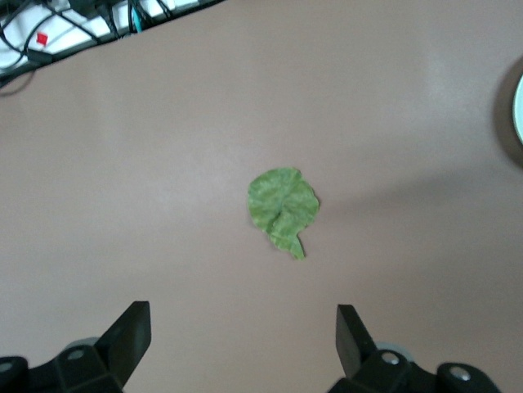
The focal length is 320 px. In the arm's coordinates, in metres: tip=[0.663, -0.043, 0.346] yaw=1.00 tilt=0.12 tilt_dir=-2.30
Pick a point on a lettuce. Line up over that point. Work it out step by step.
Lettuce: pixel (282, 209)
Where the gripper would land: (283, 224)
Error right in the picture: about -0.002 m
Error up in the picture: about 0.024 m
Picture right, in the arm's axes = (cos(yaw), sin(yaw)) = (cos(1.00), sin(1.00)) = (0.540, 0.841)
Picture up, in the arm's axes = (-sin(yaw), cos(yaw)) = (-0.841, 0.540)
Move = error right * picture right + error up * picture up = -0.002 * (0.540, 0.841) + 0.024 * (-0.841, 0.540) = (-0.021, 0.011) m
New position = tip + move = (0.663, -0.043) + (-0.021, 0.011) = (0.642, -0.032) m
Length of the move = sqrt((-0.021)^2 + 0.011^2) = 0.024 m
Lined up before the move (within 0.02 m)? 0.024 >= 0.02, so no
